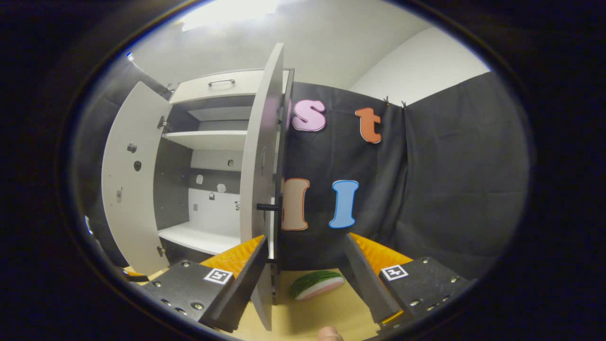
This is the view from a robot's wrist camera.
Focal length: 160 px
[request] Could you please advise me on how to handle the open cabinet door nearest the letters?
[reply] Hold it by its handle or edge and swing it gently on its hinges, keeping clear of anything in its path.
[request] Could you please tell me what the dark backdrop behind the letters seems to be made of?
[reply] It seems to be made of fabric.
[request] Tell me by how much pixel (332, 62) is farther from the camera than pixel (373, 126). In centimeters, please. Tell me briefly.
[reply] Estimated 47.8 cm.
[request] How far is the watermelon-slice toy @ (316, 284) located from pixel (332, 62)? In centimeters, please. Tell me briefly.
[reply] Roughly 221.0 cm in a straight line.
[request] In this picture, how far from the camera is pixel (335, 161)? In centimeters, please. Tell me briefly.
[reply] That's 81.0 cm.
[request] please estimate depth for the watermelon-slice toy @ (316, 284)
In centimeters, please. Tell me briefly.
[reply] Approximately 51.5 cm.
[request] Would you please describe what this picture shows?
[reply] A fisheye view shows a gripper with orange-yellow fingers in front of an open white cabinet, with colourful letter shapes on a dark backdrop and a green, white and pink item on the surface below.
